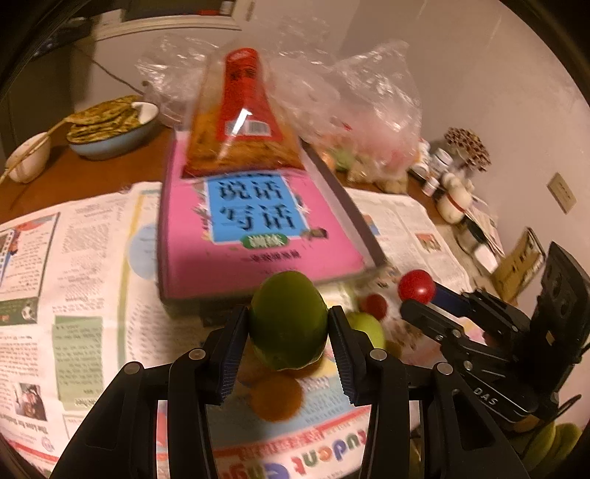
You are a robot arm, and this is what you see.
Input: If you stretched a string from the red snack bag at x=243, y=121 straight to the pink book at x=254, y=235, how long would it be, in cm? A rough figure will do.
Output: 16 centimetres
Input: Kindly provide the distance between the shallow box at x=354, y=213 and the red tomato at x=417, y=286. (in cm) A rough figure will do.
Output: 15 centimetres
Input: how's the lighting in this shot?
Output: it's fairly dim indoor light, with the corners of the picture going dark.
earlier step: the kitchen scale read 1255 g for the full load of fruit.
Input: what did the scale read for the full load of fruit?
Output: it read 1255 g.
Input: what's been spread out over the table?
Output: sheets of printed newspaper are covering much of the wooden table.
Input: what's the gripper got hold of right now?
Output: it has a green, roundish fruit between its black fingers.
